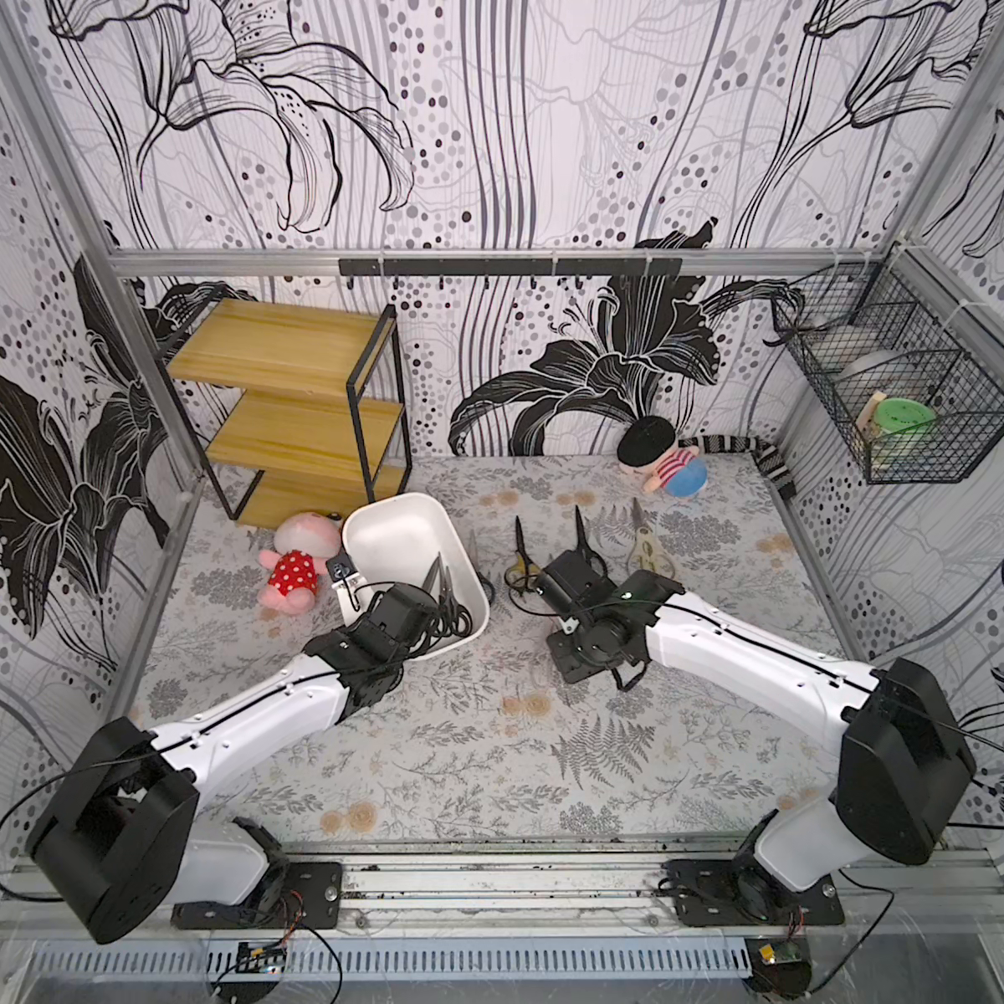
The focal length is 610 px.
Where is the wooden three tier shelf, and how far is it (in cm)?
(285, 412), 106.8 cm
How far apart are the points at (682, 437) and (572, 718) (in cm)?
63.6
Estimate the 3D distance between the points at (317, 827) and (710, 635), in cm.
57.9
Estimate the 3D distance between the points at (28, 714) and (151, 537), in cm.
39.0
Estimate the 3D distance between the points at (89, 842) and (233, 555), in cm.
69.0
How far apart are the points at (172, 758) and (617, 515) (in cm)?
88.2
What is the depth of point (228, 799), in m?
0.833
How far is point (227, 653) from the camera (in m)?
0.973
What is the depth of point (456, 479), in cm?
121.4
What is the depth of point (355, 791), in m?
0.839
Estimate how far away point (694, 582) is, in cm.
105.1
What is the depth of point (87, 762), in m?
0.443
